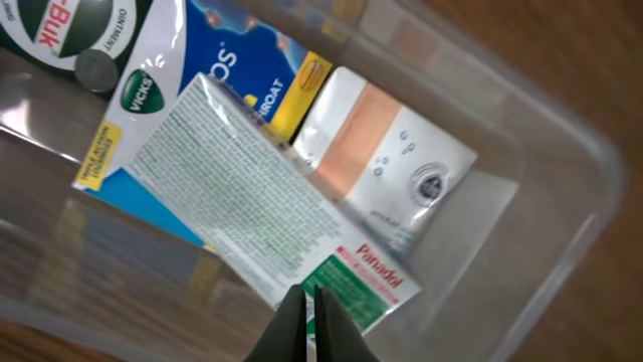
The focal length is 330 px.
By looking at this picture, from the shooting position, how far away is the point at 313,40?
175mm

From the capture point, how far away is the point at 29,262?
0.622 feet

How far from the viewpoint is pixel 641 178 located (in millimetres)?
220

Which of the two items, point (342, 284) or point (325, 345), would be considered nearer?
point (325, 345)

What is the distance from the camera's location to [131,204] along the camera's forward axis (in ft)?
0.510

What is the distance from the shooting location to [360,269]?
4.98 inches

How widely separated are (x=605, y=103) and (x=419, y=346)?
0.202 m

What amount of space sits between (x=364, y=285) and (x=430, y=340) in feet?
0.463

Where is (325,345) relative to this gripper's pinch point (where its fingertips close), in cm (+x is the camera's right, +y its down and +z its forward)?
(0.1, -0.3, -3.2)

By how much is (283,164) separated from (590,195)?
0.220m

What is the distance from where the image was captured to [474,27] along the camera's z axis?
0.611 ft

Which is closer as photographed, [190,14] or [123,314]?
[190,14]

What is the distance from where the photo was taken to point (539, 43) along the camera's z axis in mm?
192

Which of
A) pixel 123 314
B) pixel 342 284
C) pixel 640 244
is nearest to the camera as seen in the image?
pixel 342 284

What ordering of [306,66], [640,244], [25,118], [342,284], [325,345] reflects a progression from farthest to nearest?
[640,244] → [25,118] → [306,66] → [342,284] → [325,345]

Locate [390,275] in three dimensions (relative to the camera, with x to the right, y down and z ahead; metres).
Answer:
(0.028, 0.037, 0.127)

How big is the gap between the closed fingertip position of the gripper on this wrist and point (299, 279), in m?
0.034

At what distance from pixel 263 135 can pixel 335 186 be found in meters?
0.043

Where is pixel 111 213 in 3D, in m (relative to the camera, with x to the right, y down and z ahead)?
(-0.121, 0.020, 0.188)

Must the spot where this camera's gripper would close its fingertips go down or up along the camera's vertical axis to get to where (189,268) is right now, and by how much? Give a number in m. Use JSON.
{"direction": "down", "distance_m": 0.020}

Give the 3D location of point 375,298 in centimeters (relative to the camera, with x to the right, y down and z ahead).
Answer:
(2.2, 4.7, 12.9)

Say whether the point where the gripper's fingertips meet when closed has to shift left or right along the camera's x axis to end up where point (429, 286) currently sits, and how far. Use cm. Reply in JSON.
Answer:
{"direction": "right", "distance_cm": 7.6}

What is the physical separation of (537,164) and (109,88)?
24.6 centimetres

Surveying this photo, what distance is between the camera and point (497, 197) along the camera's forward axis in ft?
0.694

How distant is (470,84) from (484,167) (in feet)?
0.172

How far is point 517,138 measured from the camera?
0.204 m
